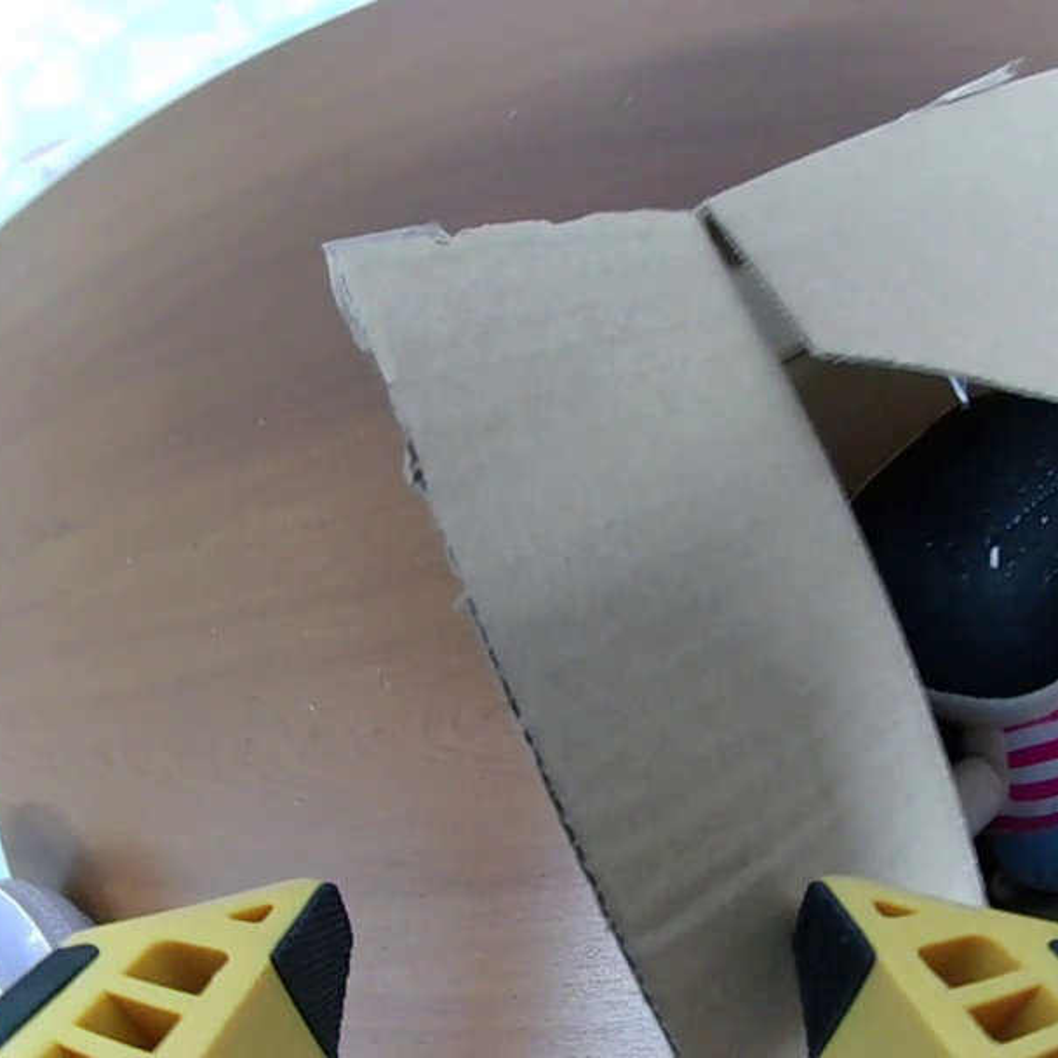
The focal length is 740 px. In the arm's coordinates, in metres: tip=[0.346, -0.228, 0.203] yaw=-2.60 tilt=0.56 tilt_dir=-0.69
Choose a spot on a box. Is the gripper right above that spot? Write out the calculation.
Box: at (693, 552)
Spot straight below the gripper: (595, 907)
Error right in the image: about 0.011 m
Error up in the image: about 0.049 m
Image right, in the arm's axes = (cos(yaw), sin(yaw)) = (cos(-2.60), sin(-2.60)) = (-0.857, -0.516)
Image up, in the arm's axes = (-sin(yaw), cos(yaw)) = (0.516, -0.857)
Move = error right * image right + error up * image up = 0.011 * (-0.857, -0.516) + 0.049 * (0.516, -0.857) = (0.016, -0.048) m
Target = tip + move = (0.346, -0.228) + (0.016, -0.048) = (0.362, -0.276) m
Length of the move = sqrt(0.016^2 + (-0.048)^2) = 0.051 m
Lined up (within 0.02 m)? 0.051 >= 0.02, so no
